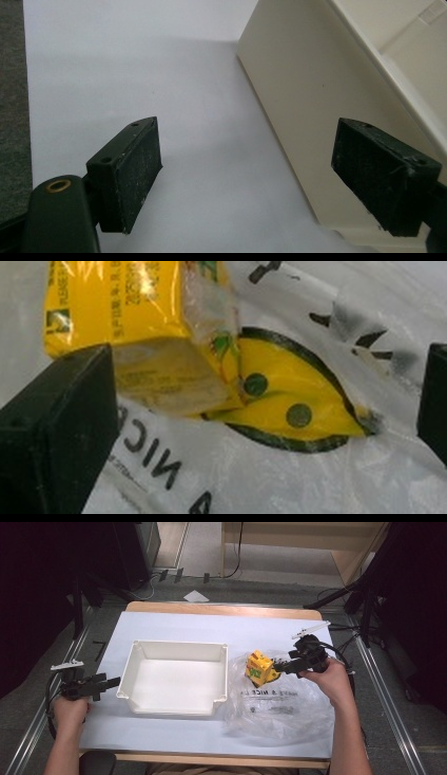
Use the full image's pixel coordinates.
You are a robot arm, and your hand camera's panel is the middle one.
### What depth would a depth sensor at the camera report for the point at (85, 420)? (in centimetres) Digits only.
8.0

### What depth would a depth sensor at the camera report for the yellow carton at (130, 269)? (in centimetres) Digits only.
11.1

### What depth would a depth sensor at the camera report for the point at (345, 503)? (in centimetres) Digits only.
18.8

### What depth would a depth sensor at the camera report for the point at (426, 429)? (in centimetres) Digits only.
9.6

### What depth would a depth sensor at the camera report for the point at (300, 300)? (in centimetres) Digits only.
20.1

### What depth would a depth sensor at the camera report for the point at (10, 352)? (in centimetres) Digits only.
21.6

